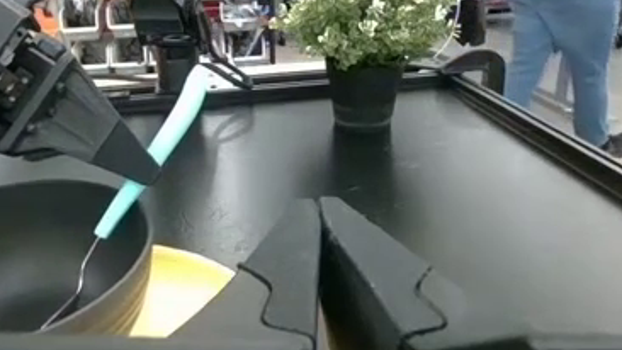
please estimate depth for the spot at pixel (437, 293)
=> 0.070 meters
Between the spot at pixel (180, 22) and the spot at pixel (374, 281), which is at greater depth?
=> the spot at pixel (180, 22)
What's the distance between the spot at pixel (72, 235) and the spot at pixel (491, 116)?
=> 0.488 meters
camera to the spot at pixel (491, 116) distance pls
=> 0.643 meters
Distance, the spot at pixel (468, 121) to the spot at pixel (437, 293)?
=> 0.590 meters
Based on this photo, what's the distance between the spot at pixel (180, 22) and the spot at pixel (471, 264)?
=> 0.435 meters
Range to the spot at pixel (72, 235)?
=> 0.312 meters
distance camera the spot at pixel (468, 121)
=> 0.633 meters
